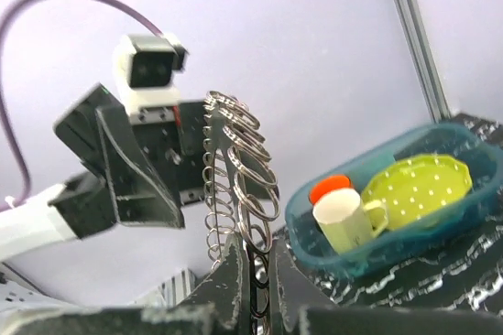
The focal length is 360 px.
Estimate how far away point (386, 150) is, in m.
0.725
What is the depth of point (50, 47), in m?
0.647
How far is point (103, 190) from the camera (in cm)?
38.8
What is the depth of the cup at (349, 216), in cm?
57.4
